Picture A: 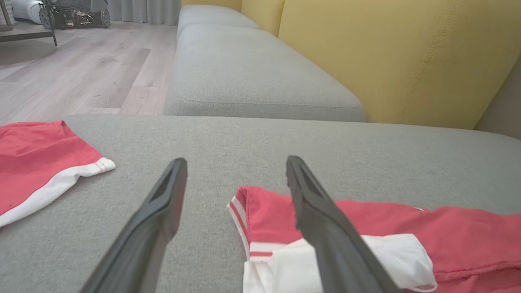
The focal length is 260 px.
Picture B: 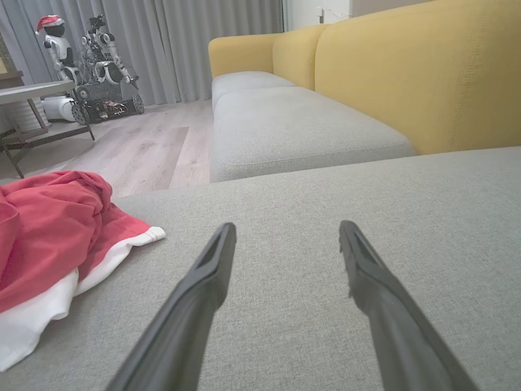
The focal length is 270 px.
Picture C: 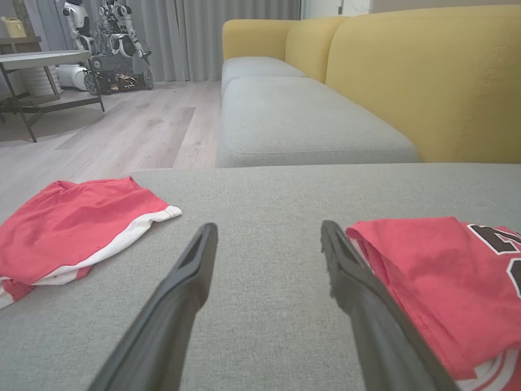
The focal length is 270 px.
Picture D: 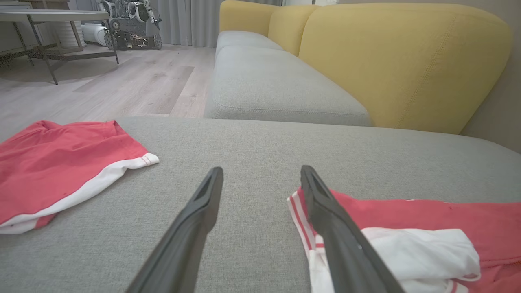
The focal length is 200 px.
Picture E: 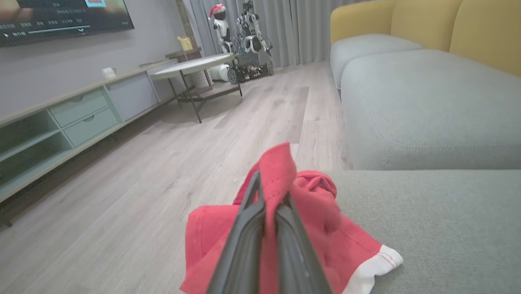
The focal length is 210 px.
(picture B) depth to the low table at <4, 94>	1.58 metres
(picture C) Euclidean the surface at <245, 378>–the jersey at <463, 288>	0.20 metres
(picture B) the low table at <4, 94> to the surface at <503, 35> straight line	2.27 metres
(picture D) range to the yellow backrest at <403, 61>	0.61 metres
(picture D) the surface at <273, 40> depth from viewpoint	2.20 metres
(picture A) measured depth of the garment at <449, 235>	0.27 metres
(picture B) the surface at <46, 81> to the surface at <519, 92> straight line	4.33 metres
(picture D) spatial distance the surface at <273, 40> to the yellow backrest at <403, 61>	1.90 metres
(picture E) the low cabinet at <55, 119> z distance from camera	1.36 metres
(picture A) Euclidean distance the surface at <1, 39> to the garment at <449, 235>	2.59 metres
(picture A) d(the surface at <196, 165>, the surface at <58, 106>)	1.21 metres
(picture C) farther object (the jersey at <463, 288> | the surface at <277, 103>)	the surface at <277, 103>
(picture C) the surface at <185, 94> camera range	2.88 metres
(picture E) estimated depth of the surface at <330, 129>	1.33 metres
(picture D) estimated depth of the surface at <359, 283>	0.05 metres
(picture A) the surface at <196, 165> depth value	0.33 metres
